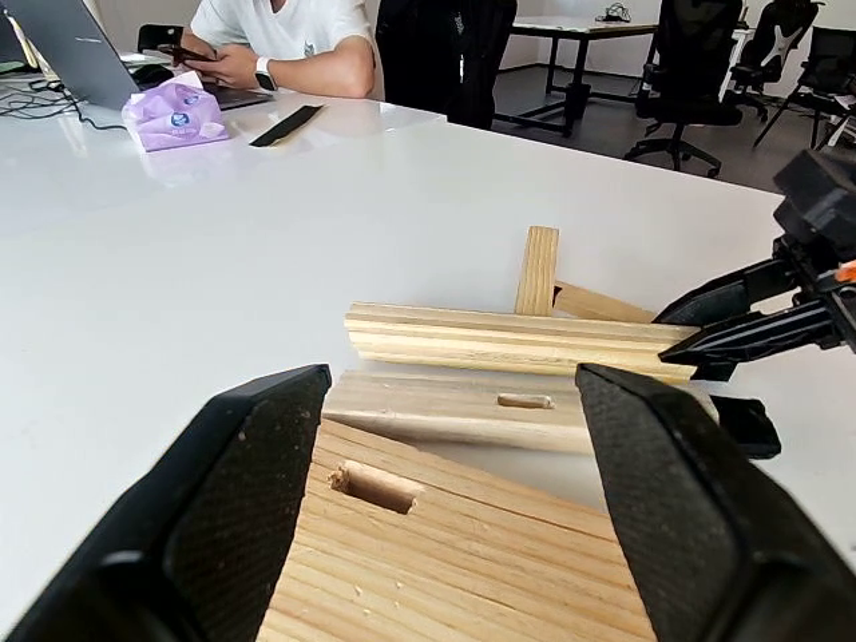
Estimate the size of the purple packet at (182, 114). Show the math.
Physical span ≈ 12.2 cm
Endpoints: (130, 132), (216, 103)
Span in pixels = √((216 - 130)² + (132 - 103)²) = 91 px
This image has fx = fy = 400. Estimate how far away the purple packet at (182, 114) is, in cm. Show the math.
Distance from the camera = focal length × physical span / span in pixels = 400 × 12.2 / 91 = 53.6 cm
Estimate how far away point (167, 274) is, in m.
0.338
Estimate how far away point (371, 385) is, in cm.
22.1
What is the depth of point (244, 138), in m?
0.634
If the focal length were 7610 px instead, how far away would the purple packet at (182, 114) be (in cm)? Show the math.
Distance from the camera = focal length × physical span / span in pixels = 7610 × 12.2 / 91 = 1020.2 cm
